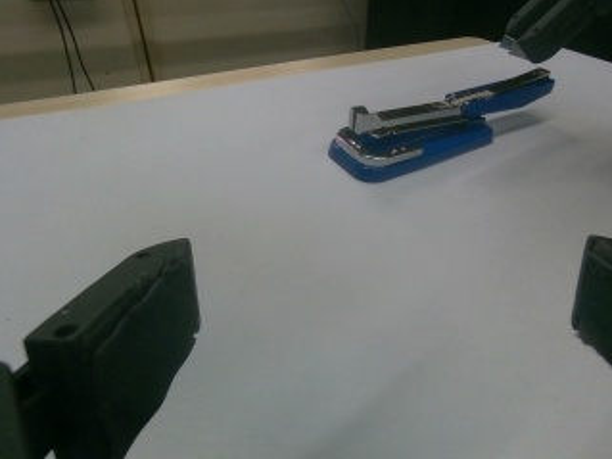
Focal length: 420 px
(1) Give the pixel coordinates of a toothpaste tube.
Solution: no toothpaste tube in view
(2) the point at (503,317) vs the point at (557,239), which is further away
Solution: the point at (557,239)
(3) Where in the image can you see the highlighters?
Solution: no highlighters in view
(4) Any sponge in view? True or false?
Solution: false
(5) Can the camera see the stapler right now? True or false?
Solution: true
